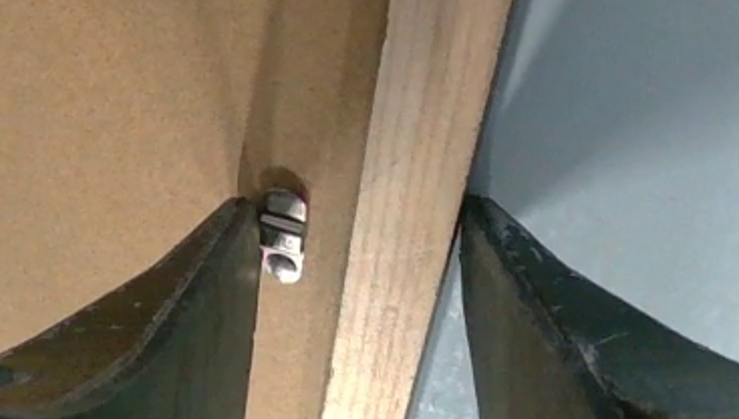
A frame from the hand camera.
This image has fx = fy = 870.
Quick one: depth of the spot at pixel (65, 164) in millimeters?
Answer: Roughly 159 mm.
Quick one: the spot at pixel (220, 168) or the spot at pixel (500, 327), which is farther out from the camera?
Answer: The spot at pixel (220, 168).
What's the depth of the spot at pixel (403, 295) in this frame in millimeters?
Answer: Roughly 156 mm.
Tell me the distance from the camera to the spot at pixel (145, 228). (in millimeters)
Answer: Roughly 164 mm.
